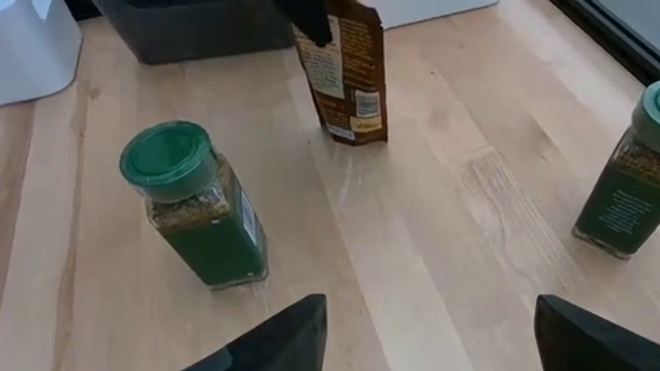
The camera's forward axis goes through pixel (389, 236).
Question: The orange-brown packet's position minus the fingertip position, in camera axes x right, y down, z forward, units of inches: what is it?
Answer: (-1.7, -5.5, 7.3)

